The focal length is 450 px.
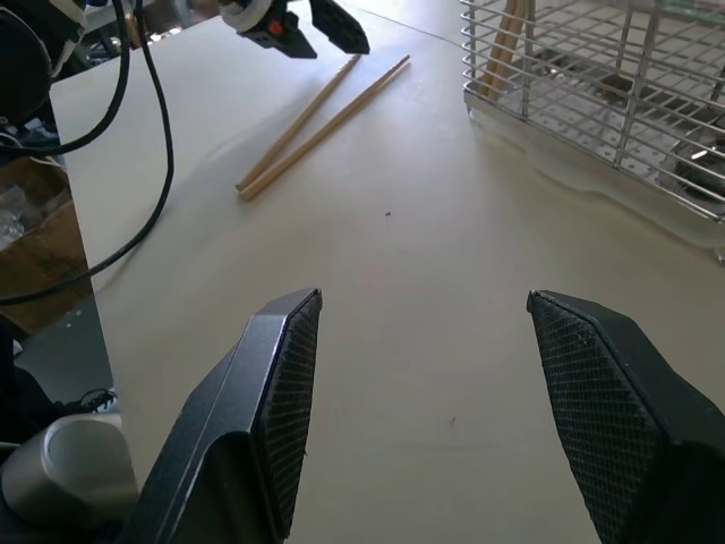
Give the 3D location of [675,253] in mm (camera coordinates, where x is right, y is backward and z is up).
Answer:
(168, -232, 10)

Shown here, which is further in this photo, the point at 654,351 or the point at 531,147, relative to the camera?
the point at 531,147

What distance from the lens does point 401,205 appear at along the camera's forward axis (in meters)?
0.306

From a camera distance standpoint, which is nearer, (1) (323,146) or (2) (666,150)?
(2) (666,150)

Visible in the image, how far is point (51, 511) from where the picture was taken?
0.322m

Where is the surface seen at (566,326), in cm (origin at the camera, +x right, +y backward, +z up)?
(4.0, -8.4, -1.0)

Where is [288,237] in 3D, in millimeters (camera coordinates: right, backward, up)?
(-47, -309, 24)

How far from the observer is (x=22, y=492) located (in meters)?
0.321

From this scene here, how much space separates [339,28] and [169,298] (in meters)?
0.311

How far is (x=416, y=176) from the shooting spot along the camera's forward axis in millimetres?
325

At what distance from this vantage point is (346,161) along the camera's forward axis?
35.6 cm

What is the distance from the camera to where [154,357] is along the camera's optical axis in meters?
0.266

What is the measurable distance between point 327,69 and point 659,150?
335mm

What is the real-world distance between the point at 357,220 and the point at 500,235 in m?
0.094

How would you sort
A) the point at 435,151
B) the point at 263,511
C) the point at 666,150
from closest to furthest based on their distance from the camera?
the point at 263,511
the point at 666,150
the point at 435,151

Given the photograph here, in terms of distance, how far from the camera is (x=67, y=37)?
0.930 feet

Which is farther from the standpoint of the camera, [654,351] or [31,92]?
[31,92]

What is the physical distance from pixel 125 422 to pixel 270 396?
219 mm

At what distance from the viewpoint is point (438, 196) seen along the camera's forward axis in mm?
305

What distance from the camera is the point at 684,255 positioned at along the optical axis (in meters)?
0.230

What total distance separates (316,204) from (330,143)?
0.079 meters

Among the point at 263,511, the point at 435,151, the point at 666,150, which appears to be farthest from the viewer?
the point at 435,151

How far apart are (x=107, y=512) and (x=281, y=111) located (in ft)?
1.222
